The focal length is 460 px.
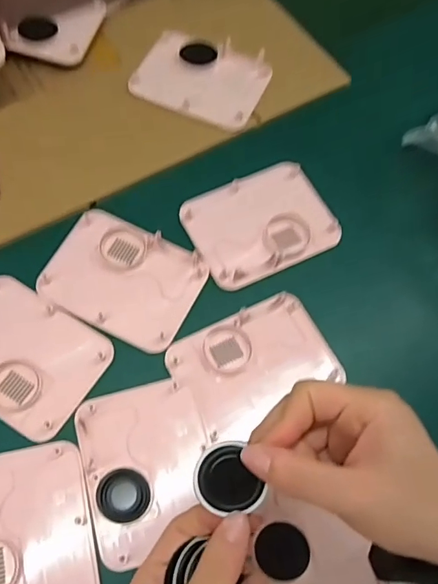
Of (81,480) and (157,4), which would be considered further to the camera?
(157,4)

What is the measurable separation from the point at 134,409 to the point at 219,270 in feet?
0.467

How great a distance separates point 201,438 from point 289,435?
133 mm

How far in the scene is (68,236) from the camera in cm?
41.1

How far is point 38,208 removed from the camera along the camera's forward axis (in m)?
0.436

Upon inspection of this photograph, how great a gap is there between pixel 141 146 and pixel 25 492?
13.28 inches

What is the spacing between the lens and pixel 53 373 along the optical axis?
0.357 m

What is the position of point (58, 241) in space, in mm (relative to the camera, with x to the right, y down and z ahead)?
(-141, -42, 409)

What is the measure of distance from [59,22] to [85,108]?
0.095 m

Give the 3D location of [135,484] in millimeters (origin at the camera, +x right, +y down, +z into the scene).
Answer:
(-62, 142, 319)

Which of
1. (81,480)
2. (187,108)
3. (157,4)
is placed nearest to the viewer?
(81,480)

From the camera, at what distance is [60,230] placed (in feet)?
1.359

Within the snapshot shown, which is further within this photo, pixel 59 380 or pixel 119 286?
pixel 119 286

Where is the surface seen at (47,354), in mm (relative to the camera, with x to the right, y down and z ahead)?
(-139, 51, 363)

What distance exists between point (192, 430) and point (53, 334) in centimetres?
13.8

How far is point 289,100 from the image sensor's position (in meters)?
0.504

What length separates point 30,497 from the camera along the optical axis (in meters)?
0.312

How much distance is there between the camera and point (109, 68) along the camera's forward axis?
506 mm

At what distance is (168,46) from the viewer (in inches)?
20.40

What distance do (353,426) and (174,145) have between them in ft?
1.141

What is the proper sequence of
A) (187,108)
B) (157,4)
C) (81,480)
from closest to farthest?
(81,480), (187,108), (157,4)

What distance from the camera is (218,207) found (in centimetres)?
43.9

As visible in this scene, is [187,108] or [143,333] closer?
[143,333]
